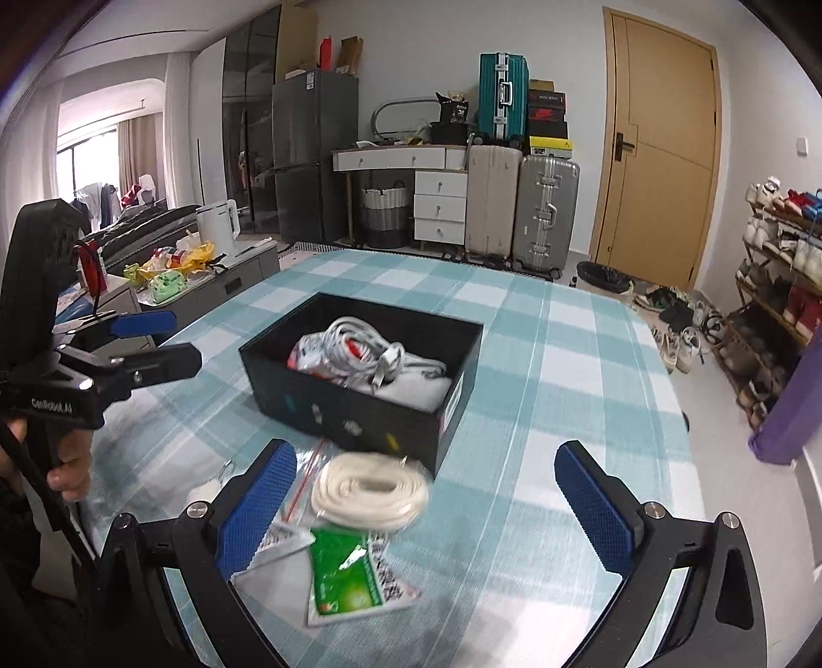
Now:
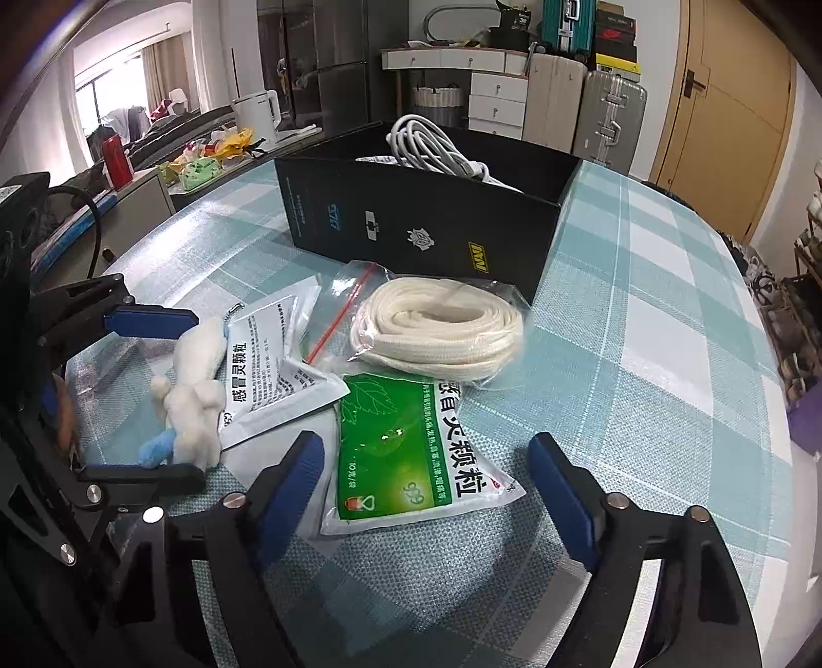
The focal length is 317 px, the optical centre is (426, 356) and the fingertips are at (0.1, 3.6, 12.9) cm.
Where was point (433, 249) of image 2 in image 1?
[362, 434]
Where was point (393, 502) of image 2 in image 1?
[348, 605]
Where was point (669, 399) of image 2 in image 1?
[556, 515]
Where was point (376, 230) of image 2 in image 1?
[321, 417]
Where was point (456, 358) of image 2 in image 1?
[379, 519]
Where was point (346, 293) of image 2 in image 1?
[305, 464]
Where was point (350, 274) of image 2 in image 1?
[307, 448]
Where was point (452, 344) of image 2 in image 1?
[375, 511]
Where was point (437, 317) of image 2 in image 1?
[367, 487]
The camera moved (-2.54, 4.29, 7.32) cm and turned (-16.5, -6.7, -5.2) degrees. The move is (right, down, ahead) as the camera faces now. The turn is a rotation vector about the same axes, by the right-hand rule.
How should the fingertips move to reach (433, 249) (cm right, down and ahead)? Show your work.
Match in image 1: (362, 434)
Lens distortion: too large to triangulate
Depth: about 15.6 cm
Right of the camera: about 0.4 cm
Down from the camera: about -5.5 cm
From the fingertips = (right, down, depth) - fingertips = (0.4, -5.5, 15.6) - (0.1, 3.6, 12.9) = (0.3, -9.1, 2.7) cm
If I closed now, would that point be between the fingertips? no
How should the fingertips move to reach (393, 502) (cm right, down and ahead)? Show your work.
Match in image 1: (348, 605)
Lens distortion: too large to triangulate
Depth: about 9.8 cm
Right of the camera: about -1.1 cm
Down from the camera: about 4.9 cm
From the fingertips = (right, down, depth) - fingertips = (-1.1, 4.9, 9.8) - (0.1, 3.6, 12.9) = (-1.2, 1.3, -3.1) cm
If I closed now, would that point be between the fingertips? maybe
